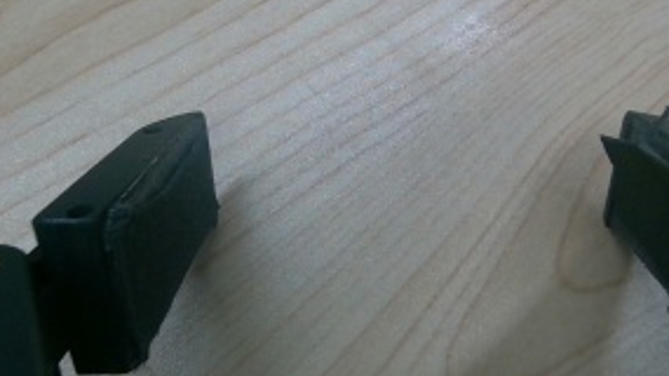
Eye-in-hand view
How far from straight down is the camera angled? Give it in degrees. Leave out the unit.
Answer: 21
